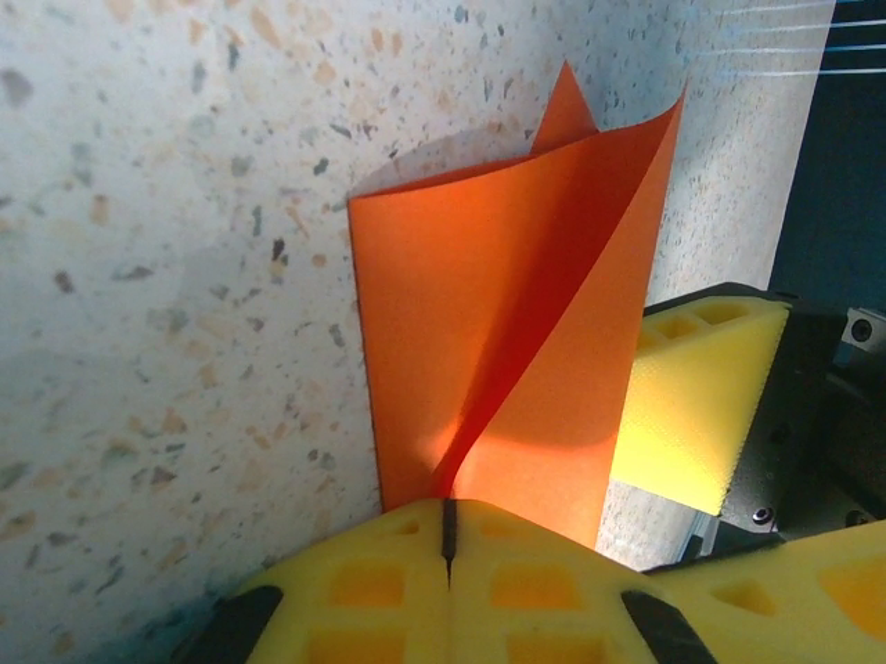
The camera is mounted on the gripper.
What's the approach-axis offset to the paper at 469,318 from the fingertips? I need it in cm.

0.9 cm forward.

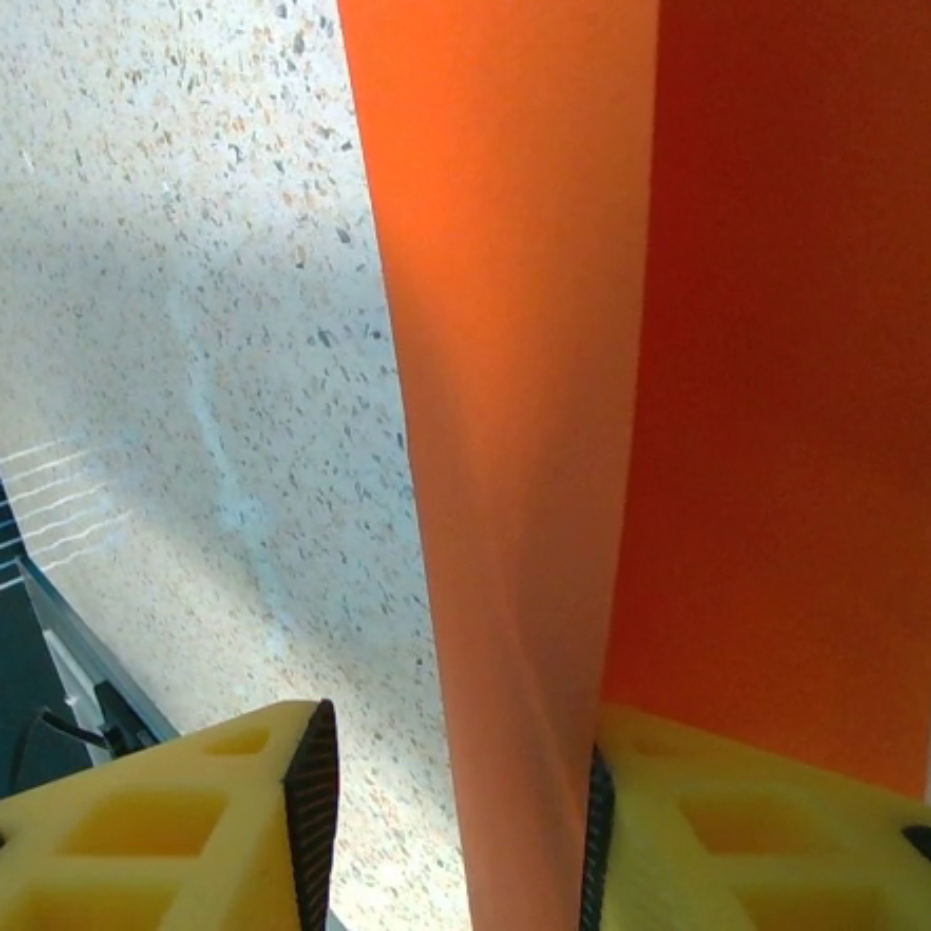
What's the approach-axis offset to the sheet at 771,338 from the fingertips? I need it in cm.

2.1 cm forward.

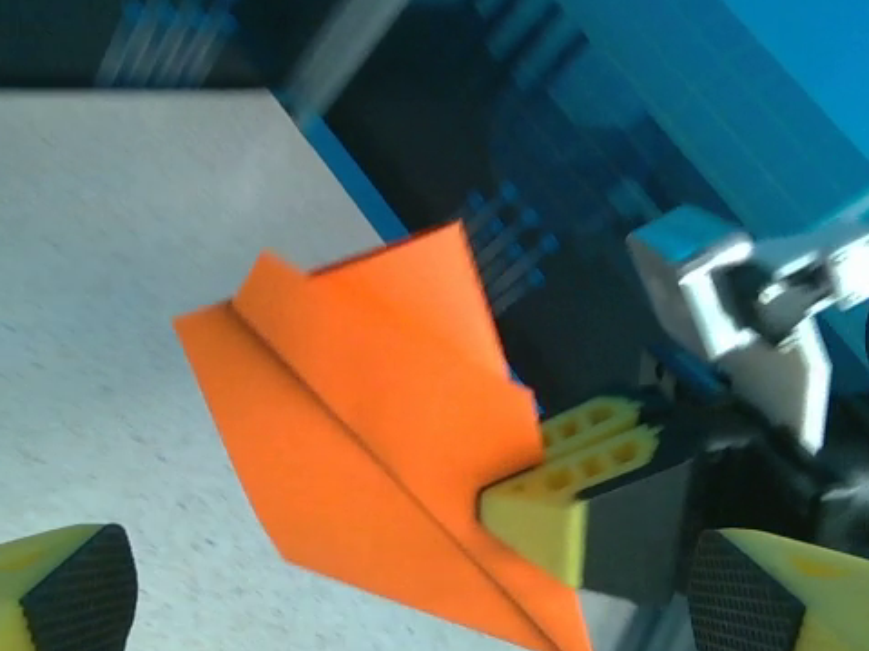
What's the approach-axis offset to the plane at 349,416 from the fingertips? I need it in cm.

12.4 cm forward.

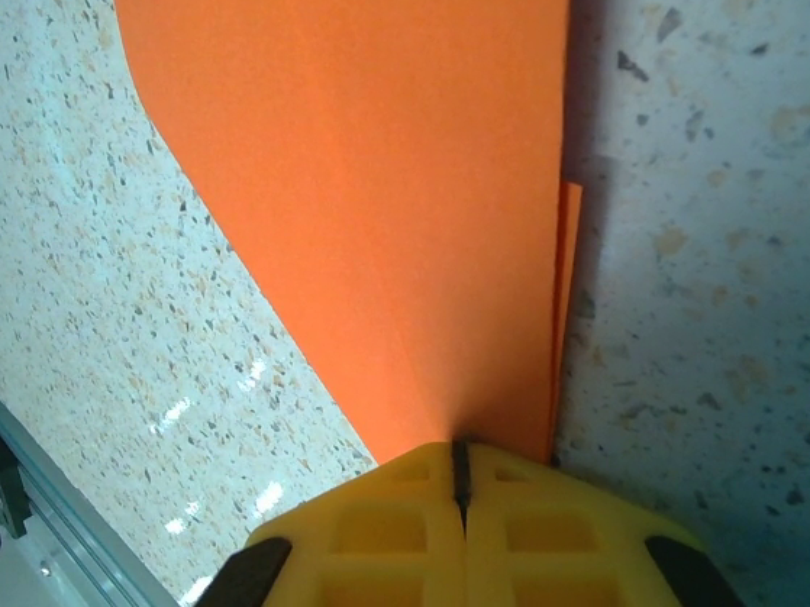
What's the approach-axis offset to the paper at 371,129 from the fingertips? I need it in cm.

1.1 cm forward.

